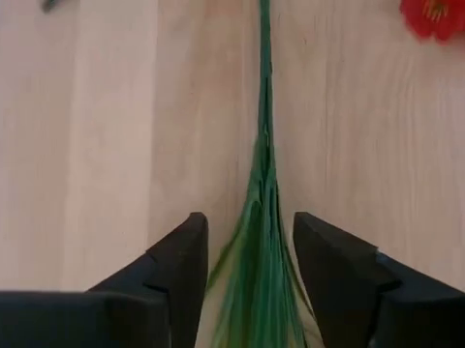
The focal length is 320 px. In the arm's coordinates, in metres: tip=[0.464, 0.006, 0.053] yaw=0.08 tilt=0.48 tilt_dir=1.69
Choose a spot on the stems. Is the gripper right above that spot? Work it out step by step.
Stems: at (263, 279)
Going straight down, the gripper lands at: (245, 228)
Offset right in the image ≈ 0.008 m
Offset up in the image ≈ -0.025 m
Image right, in the arm's axes = (cos(yaw), sin(yaw)) = (cos(0.08), sin(0.08)) = (0.997, 0.080)
Image up, in the arm's axes = (-sin(yaw), cos(yaw)) = (-0.080, 0.997)
Move = offset right × image right + offset up × image up = 0.008 × (0.997, 0.080) + (-0.025) × (-0.080, 0.997) = (0.010, -0.024) m
New position = tip + move = (0.464, 0.006) + (0.010, -0.024) = (0.474, -0.018) m
Length of the move = √(0.010² + (-0.024)²) = 0.026 m
Lined up (within 0.02 m)? 0.026 ≥ 0.02, so no
